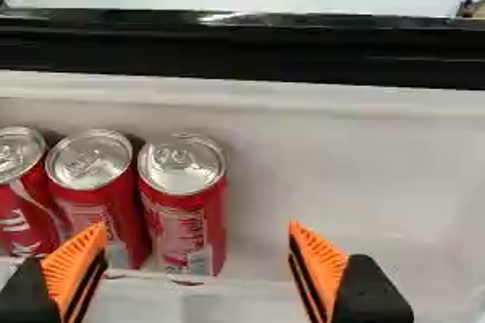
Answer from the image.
Relative to the fridge near (430, 142), is steering to the left a move away from or toward it?
away from

After spinning the image half a turn, is the fridge near (430, 142) on the right-hand side?
no

